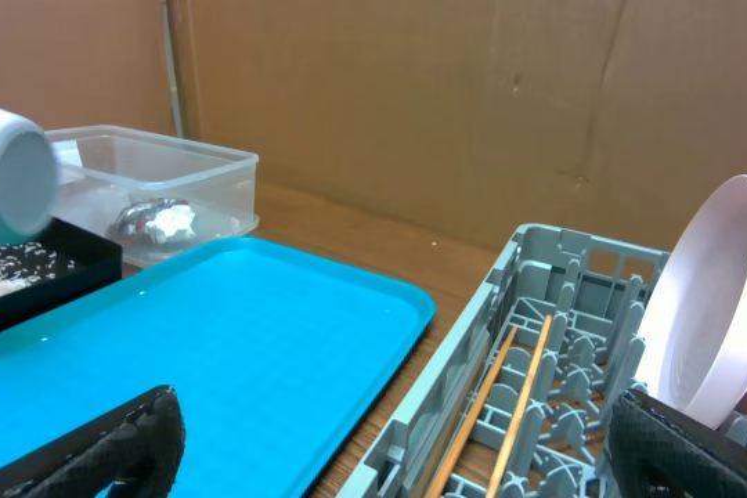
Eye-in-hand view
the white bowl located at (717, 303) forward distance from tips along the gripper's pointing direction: 7.1 in.
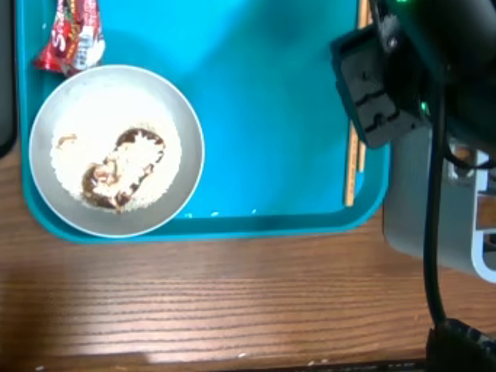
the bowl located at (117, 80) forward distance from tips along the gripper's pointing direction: 10.3 in.
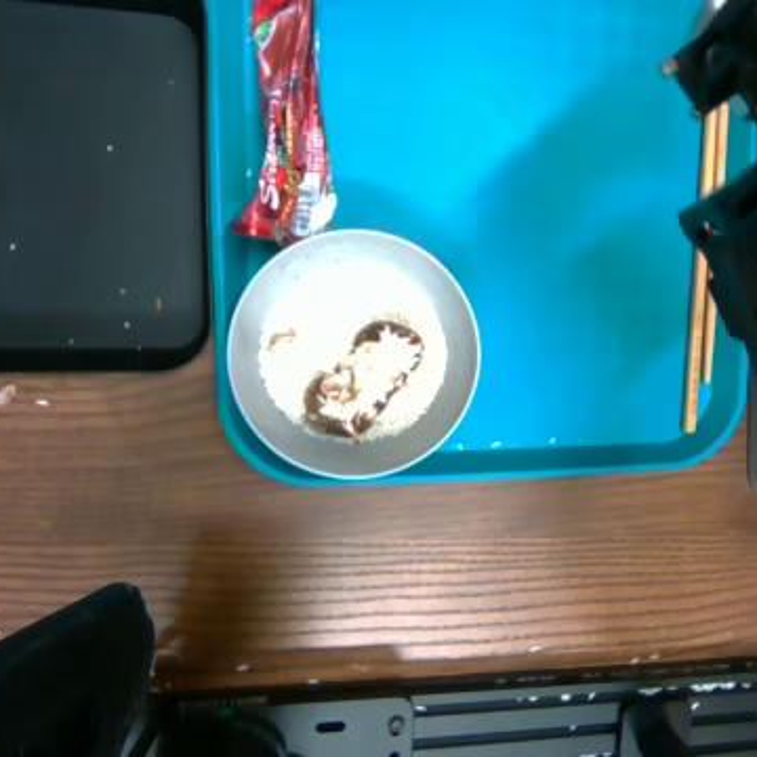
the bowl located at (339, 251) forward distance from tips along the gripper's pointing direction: 10.2 in.
